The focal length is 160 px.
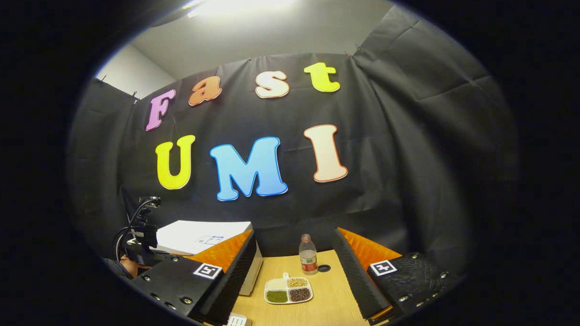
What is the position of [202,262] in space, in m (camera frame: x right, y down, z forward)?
(-0.062, 0.078, 0.071)

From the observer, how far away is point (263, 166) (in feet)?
2.26

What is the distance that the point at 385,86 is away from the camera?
0.56 meters

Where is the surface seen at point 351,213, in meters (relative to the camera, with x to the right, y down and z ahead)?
(0.292, 0.270, 0.649)

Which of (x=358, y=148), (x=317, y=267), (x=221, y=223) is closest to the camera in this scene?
(x=317, y=267)

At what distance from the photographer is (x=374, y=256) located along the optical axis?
7.7cm

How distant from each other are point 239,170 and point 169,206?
1.664ft

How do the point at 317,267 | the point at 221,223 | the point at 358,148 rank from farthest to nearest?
1. the point at 358,148
2. the point at 221,223
3. the point at 317,267

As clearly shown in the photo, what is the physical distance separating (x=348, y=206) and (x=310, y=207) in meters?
0.18

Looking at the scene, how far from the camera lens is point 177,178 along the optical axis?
25.25 inches

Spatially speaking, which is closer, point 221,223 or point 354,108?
point 221,223

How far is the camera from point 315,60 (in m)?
0.78

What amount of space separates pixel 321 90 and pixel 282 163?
1.649ft

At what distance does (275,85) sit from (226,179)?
0.62m

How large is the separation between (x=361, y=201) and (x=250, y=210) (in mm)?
528

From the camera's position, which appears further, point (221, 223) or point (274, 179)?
point (274, 179)

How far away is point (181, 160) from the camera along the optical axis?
655 mm

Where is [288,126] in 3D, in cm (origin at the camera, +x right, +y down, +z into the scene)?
(-0.8, -20.3, 71.7)

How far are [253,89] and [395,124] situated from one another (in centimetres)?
75.3

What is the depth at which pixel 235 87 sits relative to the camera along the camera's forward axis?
0.73 meters

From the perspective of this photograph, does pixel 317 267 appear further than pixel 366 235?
No

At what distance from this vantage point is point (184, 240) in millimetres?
344

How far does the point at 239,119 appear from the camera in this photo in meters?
0.71
